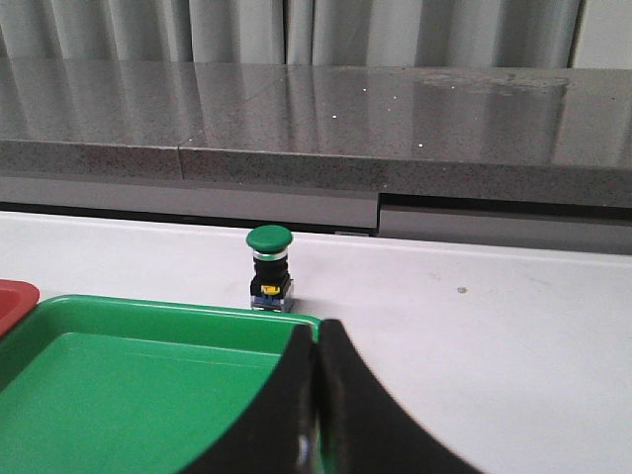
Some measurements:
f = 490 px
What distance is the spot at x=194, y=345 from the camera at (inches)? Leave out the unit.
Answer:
15.5
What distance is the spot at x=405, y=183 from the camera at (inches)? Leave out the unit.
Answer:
20.1
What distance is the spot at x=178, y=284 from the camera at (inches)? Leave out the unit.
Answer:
18.8
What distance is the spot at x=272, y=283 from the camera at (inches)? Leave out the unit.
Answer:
15.9
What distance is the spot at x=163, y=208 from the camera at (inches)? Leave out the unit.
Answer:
23.4
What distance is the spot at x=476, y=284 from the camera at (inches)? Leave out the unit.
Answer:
18.6
